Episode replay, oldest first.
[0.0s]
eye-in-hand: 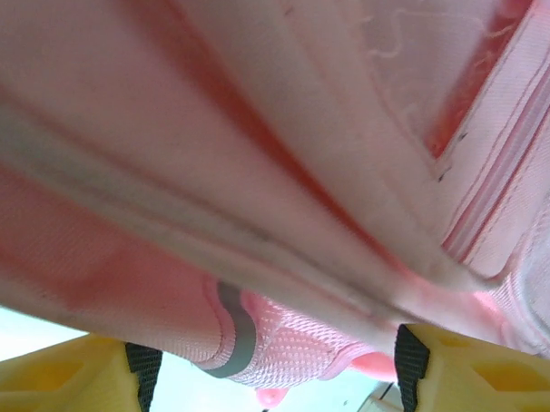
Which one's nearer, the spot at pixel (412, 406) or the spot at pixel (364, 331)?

The spot at pixel (412, 406)

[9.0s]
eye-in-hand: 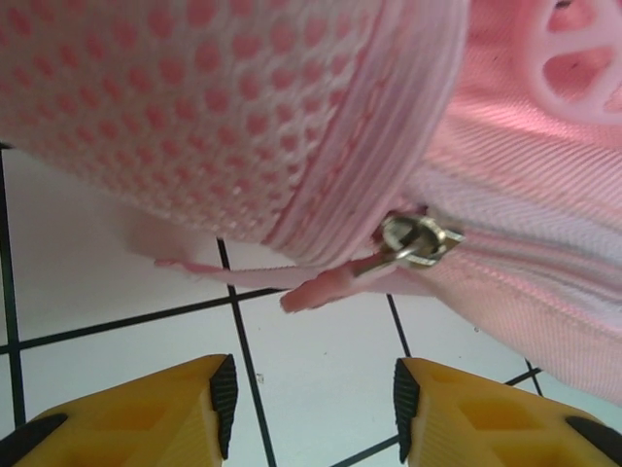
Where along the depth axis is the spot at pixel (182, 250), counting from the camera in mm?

208 millimeters

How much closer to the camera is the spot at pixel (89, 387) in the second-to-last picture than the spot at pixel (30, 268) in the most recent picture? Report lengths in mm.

118 millimeters

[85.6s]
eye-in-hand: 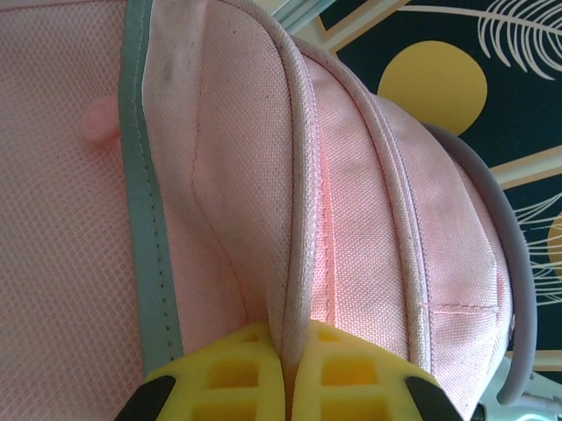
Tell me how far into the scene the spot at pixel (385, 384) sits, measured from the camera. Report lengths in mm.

62 millimeters

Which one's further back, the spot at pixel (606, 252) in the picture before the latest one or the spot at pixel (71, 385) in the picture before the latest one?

The spot at pixel (71, 385) in the picture before the latest one

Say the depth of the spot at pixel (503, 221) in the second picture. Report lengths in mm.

80 millimeters

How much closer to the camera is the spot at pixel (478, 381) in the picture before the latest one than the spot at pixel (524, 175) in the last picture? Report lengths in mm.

484 millimeters

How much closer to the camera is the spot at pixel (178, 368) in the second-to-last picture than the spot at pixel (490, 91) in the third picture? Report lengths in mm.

468 millimeters

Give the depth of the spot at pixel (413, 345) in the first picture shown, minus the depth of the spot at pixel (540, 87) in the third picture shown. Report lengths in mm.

-430 millimeters

